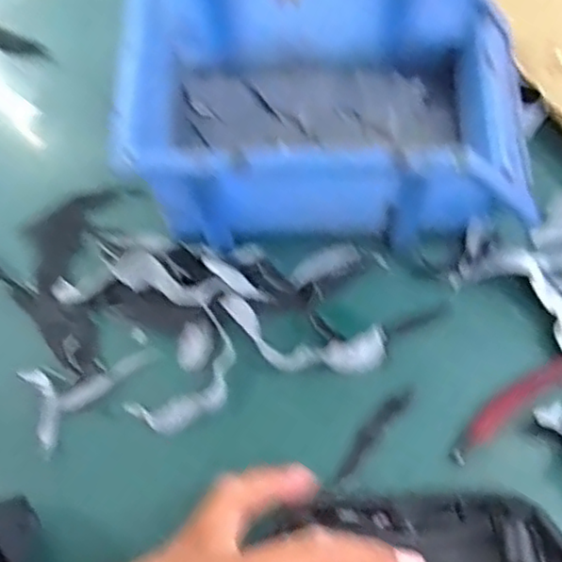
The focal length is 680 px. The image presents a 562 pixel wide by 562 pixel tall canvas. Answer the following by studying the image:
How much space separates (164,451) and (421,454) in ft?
0.394

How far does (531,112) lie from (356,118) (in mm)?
88

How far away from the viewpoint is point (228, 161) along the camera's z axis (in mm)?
274

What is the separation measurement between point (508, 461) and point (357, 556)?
8.7cm

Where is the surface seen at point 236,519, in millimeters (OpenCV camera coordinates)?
(-17, 92, 262)

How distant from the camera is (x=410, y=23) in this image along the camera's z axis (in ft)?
1.110

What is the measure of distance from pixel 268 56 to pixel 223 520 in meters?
0.231

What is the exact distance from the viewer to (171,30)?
1.129 feet

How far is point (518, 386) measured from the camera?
29.6 cm

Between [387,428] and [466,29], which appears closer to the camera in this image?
[387,428]

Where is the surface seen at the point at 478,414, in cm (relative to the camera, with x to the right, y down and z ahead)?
(8.8, 5.9, 29.6)

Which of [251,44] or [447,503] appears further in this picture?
[251,44]

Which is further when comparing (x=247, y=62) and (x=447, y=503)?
(x=247, y=62)

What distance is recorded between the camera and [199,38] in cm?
35.1

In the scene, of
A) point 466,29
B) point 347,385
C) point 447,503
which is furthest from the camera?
point 466,29

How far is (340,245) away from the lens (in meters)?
0.333

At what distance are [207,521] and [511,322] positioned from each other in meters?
0.163

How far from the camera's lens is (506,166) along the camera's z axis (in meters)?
0.303

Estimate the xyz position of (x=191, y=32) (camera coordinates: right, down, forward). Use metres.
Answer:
(-0.043, -0.122, 0.348)

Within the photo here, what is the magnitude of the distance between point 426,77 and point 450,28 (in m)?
0.028

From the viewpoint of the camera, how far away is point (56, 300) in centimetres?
33.6

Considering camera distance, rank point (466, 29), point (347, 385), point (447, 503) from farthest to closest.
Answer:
point (466, 29) → point (347, 385) → point (447, 503)

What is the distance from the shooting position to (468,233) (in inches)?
12.72
